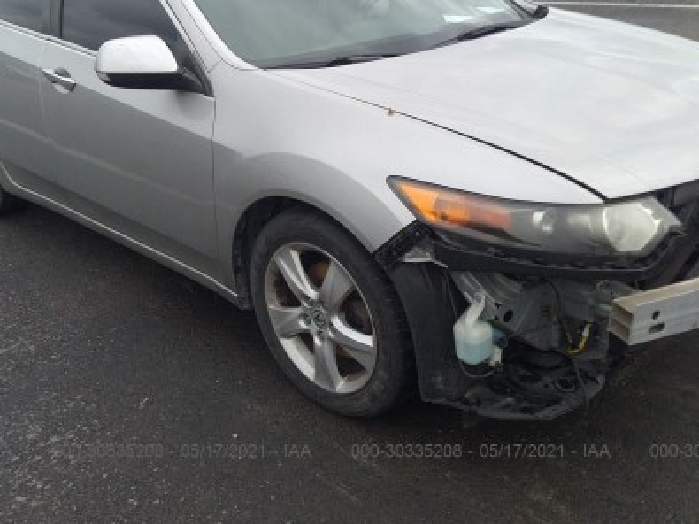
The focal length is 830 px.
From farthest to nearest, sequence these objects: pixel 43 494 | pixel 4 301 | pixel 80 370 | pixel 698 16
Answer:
pixel 698 16, pixel 4 301, pixel 80 370, pixel 43 494

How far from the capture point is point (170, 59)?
2.92 m

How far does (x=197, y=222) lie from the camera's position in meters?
3.17

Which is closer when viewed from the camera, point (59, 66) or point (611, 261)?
point (611, 261)

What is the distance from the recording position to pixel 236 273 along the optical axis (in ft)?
10.3

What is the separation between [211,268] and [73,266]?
4.63ft

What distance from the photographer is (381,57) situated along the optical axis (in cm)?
308

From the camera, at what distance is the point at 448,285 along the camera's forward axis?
2.43 meters

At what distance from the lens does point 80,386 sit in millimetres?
3288

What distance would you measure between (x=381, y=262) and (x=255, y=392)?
3.14 ft

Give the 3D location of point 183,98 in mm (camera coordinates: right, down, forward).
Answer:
(-628, -618, 3088)

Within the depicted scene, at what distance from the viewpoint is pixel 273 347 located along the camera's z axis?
3.10 metres

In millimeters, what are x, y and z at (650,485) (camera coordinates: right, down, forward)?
(920, 684, 2560)

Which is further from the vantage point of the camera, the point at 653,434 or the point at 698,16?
the point at 698,16

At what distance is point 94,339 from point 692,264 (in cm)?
245

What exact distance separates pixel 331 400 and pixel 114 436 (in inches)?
31.5

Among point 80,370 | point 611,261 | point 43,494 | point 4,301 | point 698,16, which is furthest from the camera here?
point 698,16

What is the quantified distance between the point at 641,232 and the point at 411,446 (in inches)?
41.7

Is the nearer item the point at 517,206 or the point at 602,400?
the point at 517,206

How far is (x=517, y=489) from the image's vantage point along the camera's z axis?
2599mm

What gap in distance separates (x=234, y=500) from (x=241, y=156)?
1.15 m

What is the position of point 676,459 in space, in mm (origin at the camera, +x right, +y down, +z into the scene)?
(1040, 626, 2657)

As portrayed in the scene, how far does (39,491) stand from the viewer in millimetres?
2733
